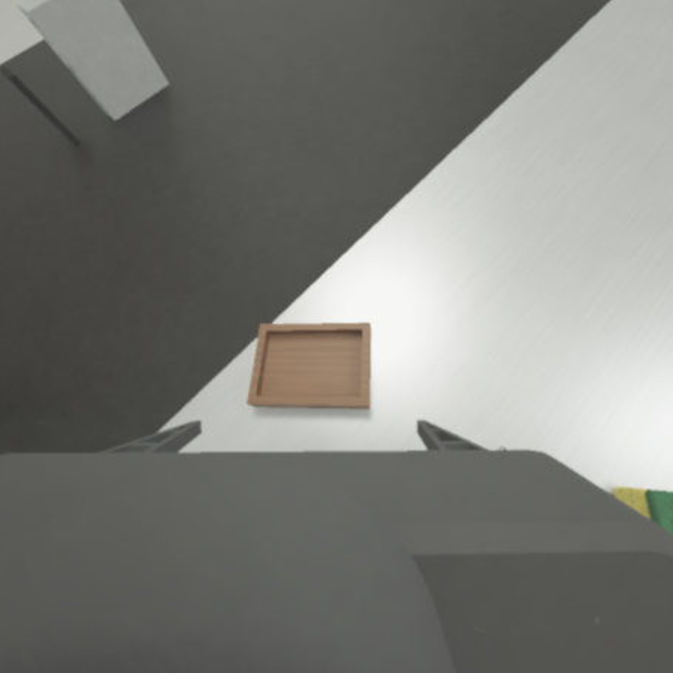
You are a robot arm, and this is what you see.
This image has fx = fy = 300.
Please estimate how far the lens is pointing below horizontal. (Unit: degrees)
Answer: 65 degrees.
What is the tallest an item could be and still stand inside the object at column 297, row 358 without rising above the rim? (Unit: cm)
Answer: 0.8 cm.
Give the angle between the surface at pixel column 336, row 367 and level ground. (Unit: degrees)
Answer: 0 degrees.
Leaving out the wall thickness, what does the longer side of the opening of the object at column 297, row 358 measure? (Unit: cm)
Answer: 7.8 cm.
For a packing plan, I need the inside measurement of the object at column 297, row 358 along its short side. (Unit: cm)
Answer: 5.2 cm.
